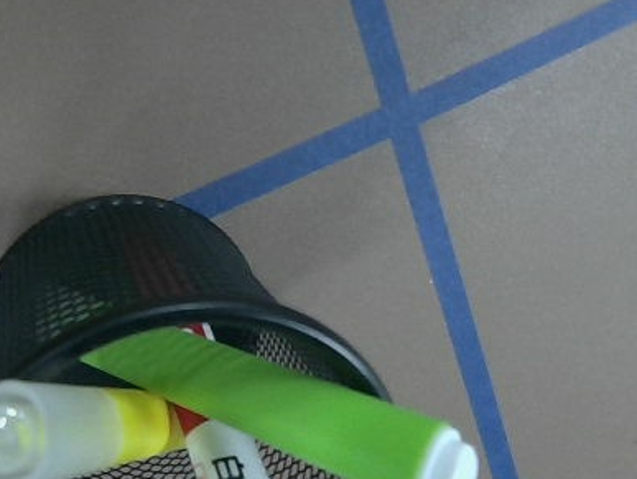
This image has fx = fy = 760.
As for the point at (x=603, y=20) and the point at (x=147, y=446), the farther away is the point at (x=603, y=20).
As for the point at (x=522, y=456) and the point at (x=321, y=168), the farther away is the point at (x=522, y=456).
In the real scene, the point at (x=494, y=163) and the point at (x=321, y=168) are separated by 2.3 inches, point to point.
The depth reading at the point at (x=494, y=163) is 9.9 inches.
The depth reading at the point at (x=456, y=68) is 9.4 inches.
